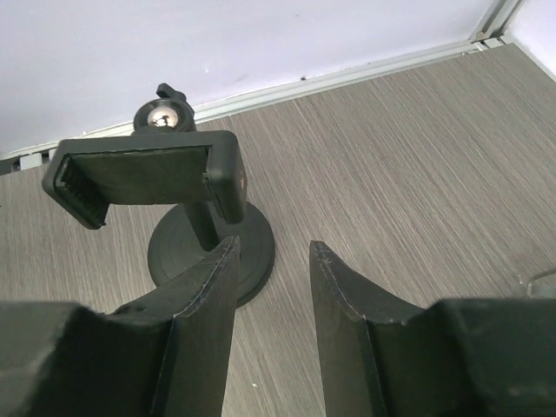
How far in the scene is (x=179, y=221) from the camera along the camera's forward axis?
0.31m

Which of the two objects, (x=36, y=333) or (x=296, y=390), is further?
(x=296, y=390)

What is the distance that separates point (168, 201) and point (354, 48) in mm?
423

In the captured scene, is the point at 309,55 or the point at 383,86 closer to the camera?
the point at 383,86

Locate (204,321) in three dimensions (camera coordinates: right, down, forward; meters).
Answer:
(-0.018, 0.028, 0.083)

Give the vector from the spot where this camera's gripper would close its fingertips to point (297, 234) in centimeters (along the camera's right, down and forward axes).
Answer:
(2.0, 0.7, 17.3)

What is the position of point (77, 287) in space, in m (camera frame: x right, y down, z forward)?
(-0.174, 0.068, 0.290)

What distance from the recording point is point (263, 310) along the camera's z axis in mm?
289

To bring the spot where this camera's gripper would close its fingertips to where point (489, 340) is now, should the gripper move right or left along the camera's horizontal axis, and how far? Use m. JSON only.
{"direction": "right", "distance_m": 0.023}

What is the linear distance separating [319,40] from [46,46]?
1.008 feet

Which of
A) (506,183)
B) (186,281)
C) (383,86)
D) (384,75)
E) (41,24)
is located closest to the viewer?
(186,281)

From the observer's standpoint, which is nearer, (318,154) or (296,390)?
(296,390)

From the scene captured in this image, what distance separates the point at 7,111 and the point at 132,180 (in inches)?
13.56

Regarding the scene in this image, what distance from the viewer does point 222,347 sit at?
109mm

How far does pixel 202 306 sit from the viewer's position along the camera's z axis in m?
0.08

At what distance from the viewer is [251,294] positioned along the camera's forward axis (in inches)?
11.33

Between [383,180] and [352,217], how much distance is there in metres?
0.06

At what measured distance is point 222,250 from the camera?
0.13 m

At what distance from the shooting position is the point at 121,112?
16.59 inches

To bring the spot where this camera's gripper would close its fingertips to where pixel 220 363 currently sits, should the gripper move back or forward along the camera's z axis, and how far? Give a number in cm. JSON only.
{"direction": "back", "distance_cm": 4.3}

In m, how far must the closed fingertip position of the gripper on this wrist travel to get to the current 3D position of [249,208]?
0.17

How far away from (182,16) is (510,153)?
38.8 cm

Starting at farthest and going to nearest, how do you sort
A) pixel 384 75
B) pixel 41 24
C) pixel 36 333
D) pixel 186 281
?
pixel 384 75, pixel 41 24, pixel 186 281, pixel 36 333

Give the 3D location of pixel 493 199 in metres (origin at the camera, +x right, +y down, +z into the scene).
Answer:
(0.223, -0.009, 0.350)

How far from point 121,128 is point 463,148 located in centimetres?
41.0

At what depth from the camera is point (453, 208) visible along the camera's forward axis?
0.34 m

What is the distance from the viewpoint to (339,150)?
1.216ft
